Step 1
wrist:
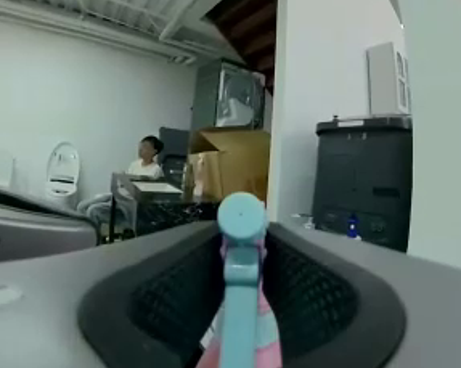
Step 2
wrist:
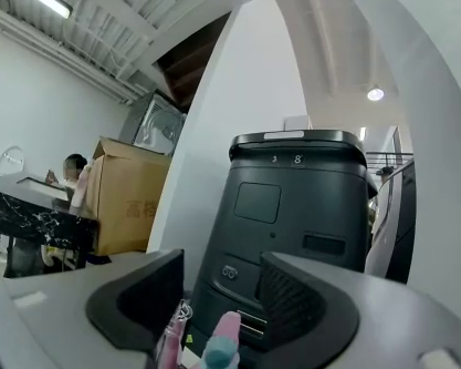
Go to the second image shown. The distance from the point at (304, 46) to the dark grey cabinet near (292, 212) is eighteen feet.
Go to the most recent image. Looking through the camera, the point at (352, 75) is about thirteen feet away.
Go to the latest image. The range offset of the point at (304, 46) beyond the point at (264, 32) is eight feet.
